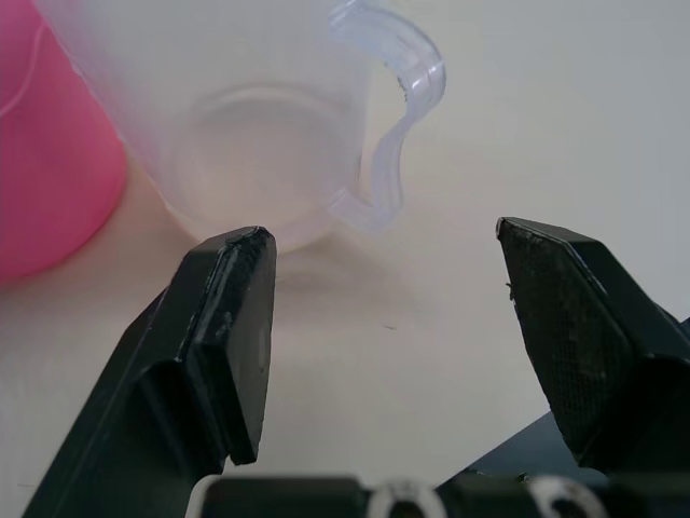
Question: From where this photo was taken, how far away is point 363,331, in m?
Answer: 0.158 m.

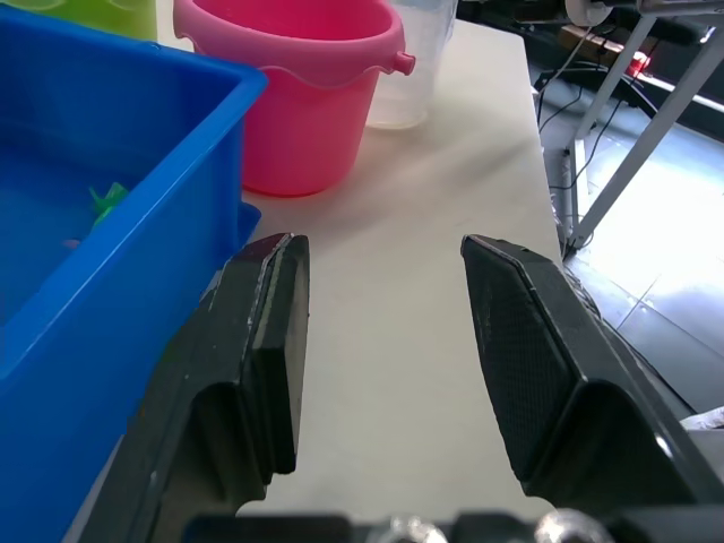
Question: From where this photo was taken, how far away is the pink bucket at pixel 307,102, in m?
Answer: 0.219 m.

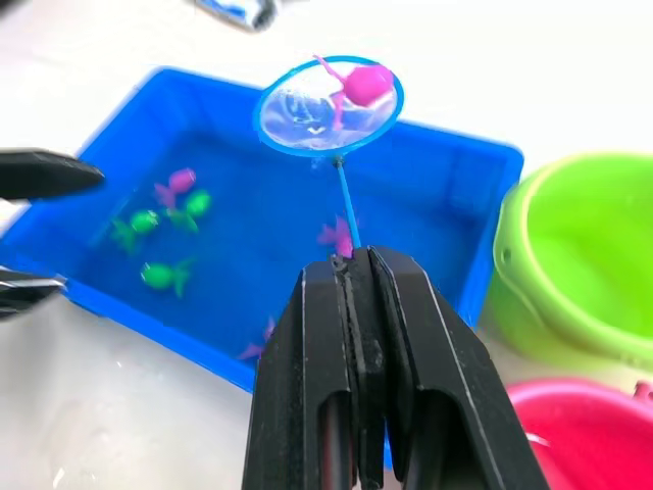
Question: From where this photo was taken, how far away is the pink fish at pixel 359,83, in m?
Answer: 0.206 m.

